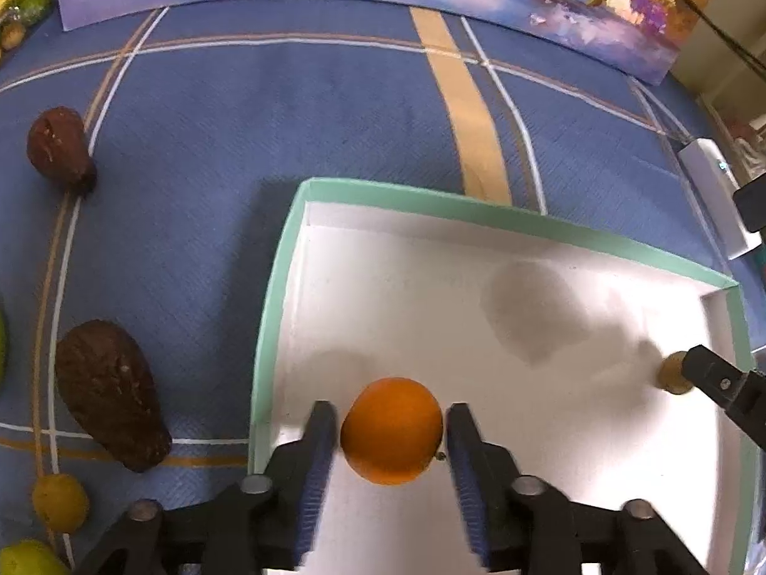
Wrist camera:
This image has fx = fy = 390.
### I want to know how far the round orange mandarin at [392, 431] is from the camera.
Around 9.6 centimetres.

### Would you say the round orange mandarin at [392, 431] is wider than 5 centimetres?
nope

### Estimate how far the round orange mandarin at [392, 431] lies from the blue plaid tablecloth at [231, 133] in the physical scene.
It comes to 15.3 centimetres.

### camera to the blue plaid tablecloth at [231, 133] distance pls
That's 16.0 centimetres.

